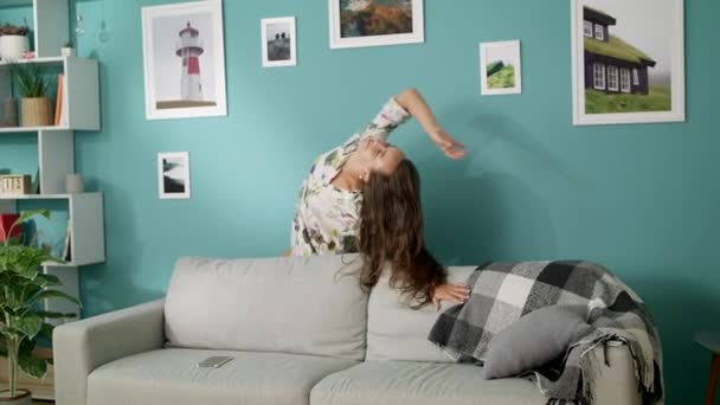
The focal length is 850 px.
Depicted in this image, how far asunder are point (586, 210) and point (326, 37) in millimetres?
1478

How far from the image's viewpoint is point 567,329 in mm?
2764

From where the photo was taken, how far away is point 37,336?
15.4 feet

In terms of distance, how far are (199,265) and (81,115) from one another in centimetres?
121

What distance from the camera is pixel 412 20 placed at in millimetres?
3953

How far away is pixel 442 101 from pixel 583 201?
79 cm

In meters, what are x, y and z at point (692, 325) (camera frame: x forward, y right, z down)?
(3.66, 1.43, 0.53)

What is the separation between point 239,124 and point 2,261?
4.24 ft

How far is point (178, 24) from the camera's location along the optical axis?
14.4 feet

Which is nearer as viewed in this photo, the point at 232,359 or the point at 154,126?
the point at 232,359

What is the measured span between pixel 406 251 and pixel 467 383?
705 mm

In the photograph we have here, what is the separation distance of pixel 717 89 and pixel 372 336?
5.83 feet

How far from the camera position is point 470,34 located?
389cm

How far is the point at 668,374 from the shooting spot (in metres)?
3.71

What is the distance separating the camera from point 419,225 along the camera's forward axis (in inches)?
135

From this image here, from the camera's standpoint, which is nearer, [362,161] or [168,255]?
[362,161]

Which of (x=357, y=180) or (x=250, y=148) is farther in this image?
(x=250, y=148)

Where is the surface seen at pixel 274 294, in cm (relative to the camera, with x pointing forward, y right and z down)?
(356, -36, 38)

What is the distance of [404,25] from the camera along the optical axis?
397 centimetres

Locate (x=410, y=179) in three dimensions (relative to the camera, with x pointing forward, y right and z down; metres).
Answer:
(3.44, 0.20, -0.09)

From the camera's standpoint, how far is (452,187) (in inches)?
156
